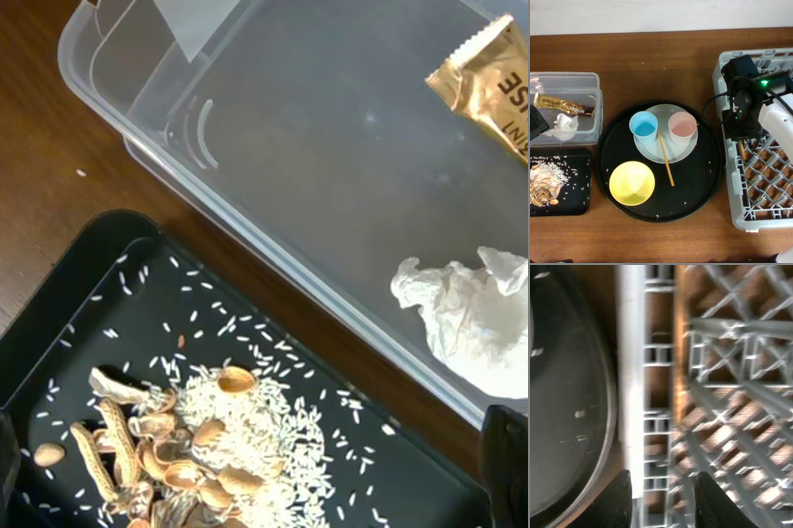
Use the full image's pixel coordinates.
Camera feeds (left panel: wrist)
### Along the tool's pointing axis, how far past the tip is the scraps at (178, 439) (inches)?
5 in.

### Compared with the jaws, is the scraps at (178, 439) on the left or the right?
Left.

